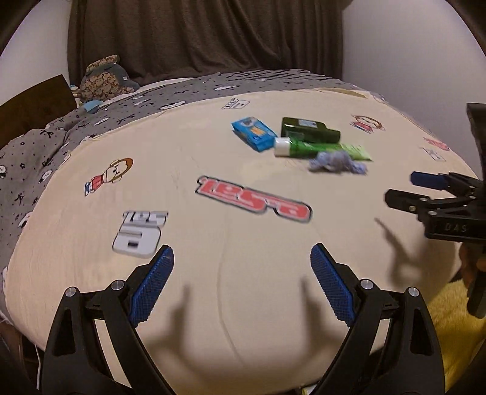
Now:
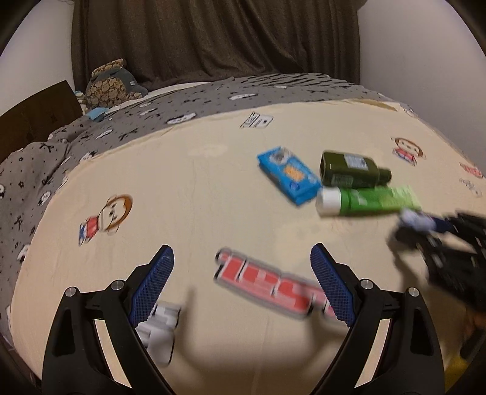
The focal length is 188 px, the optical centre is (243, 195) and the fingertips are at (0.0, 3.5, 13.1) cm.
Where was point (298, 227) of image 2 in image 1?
[258, 162]
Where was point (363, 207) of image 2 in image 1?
[308, 149]
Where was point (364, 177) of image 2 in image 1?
[313, 133]
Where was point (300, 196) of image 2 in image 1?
[260, 143]
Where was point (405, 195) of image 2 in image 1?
[353, 149]
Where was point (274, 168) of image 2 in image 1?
[243, 129]
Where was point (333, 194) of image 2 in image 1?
[284, 140]
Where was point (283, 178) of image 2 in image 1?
[249, 134]
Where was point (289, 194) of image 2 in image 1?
[253, 143]
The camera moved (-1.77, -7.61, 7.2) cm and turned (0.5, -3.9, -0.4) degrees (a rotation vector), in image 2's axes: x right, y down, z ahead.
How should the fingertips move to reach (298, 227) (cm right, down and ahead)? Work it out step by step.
Same point in image 1: (258, 162)
Lens distortion: small
With the camera's turn undone = (258, 162) rotated by (-0.5, 3.9, 0.4) degrees = (271, 164)
Shift in y = 164 − 227 = -63 px
Pixels from centre = 164 − 195 = -31 px
Depth = (focal length × move down − pixels from centre × move ahead) ÷ shift = (188 × (-7.61) − (-31) × 7.2) ÷ (-63) = (-1430.68 − (-223.2)) ÷ (-63) = -1207.48 ÷ (-63) = 19.2 cm
Right of the camera ≈ 5.8 cm
Down from the camera ≈ 3.3 cm
Offset = (right, down, depth) − fingertips = (5.8, 3.3, 19.2) − (0.0, 3.5, 13.1) = (5.8, -0.2, 6.1) cm
Between the fingers? no
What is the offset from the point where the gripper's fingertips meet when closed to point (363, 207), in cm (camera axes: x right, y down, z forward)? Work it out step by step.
Same point in image 1: (308, 149)
Lens distortion: too large to triangulate
Depth ≈ 17.3 cm
Right of the camera ≈ 13.0 cm
Down from the camera ≈ 1.3 cm
Offset = (right, down, depth) − fingertips = (13.0, 1.3, 17.3) − (0.0, 3.5, 13.1) = (13.0, -2.2, 4.2) cm
Between the fingers? no
